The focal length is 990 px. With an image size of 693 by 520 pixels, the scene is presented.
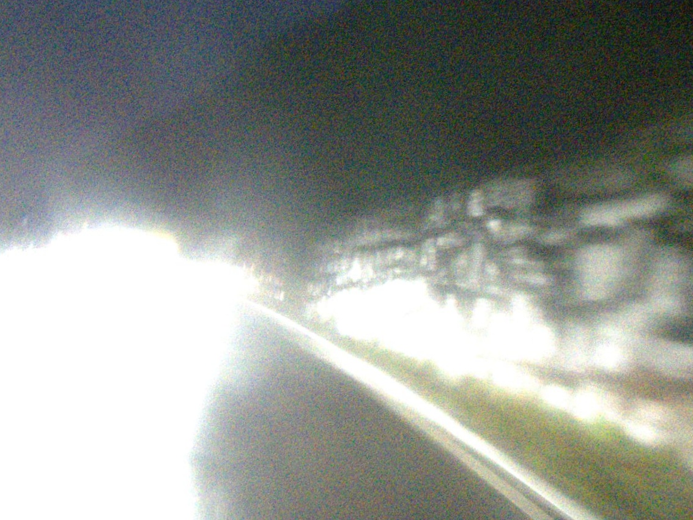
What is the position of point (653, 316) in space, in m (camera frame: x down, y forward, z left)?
(0.42, 7.86, -2.36)

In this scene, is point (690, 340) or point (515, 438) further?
point (515, 438)

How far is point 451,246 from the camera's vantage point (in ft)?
50.3

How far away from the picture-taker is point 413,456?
27.0 feet

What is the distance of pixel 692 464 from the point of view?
6.82 meters

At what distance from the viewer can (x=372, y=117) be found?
42.4 metres

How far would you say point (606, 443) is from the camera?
773cm

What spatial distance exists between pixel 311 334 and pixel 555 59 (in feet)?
25.1

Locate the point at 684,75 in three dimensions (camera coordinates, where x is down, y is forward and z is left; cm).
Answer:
(-262, 1521, -502)

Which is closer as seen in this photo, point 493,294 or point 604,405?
point 604,405

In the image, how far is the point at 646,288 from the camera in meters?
8.22

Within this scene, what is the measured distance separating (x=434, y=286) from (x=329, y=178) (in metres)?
34.1

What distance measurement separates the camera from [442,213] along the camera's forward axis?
615 inches

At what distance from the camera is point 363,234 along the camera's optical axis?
23.5 metres

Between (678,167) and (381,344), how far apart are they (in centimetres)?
999

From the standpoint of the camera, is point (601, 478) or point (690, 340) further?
point (690, 340)

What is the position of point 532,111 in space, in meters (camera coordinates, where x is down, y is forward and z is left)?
(-3.28, 23.24, -4.28)

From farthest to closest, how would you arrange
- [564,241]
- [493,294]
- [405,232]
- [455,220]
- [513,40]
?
[513,40] > [405,232] > [455,220] > [493,294] > [564,241]

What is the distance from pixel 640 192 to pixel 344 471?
134 inches

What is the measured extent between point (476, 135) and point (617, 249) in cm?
1817

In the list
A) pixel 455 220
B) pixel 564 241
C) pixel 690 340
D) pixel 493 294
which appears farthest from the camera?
pixel 455 220

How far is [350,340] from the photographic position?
19012 mm

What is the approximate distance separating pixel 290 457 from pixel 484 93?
20234 millimetres
